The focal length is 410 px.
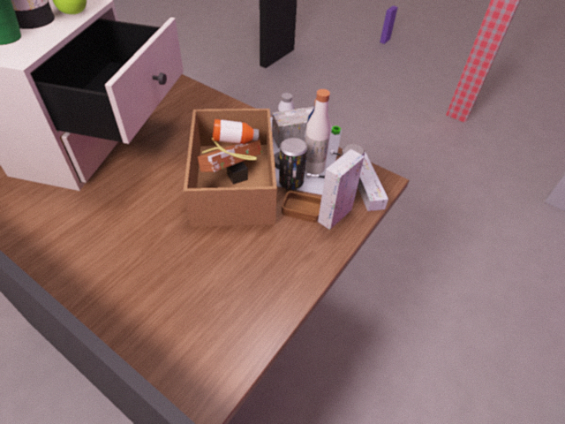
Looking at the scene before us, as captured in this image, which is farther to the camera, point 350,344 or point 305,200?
point 350,344

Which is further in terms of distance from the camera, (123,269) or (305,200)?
(305,200)

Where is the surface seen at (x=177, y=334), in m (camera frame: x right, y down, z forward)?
(-0.203, 0.235, 0.794)

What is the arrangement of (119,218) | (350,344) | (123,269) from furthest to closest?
1. (350,344)
2. (119,218)
3. (123,269)

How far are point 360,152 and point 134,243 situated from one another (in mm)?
560

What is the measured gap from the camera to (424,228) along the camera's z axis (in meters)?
1.980

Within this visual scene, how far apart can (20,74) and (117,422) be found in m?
1.121

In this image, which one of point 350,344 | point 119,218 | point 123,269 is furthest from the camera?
point 350,344

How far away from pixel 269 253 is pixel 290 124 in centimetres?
38.9

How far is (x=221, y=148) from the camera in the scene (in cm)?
99.7

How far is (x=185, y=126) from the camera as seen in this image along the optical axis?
1225 millimetres

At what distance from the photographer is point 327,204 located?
36.64 inches

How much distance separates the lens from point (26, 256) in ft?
2.953

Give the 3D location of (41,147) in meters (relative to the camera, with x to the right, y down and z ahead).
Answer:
(-0.553, -0.147, 0.948)

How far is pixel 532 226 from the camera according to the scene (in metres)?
2.012

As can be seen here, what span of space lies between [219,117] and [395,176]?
497mm

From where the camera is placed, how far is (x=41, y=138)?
3.030ft

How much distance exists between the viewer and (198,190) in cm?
88.5

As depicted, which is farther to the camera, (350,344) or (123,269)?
(350,344)

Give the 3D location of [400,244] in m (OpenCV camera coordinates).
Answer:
(0.546, 0.149, 1.910)

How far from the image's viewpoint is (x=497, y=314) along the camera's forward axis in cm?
168.4

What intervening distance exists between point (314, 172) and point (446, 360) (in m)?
0.960

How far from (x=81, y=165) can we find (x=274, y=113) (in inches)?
20.40
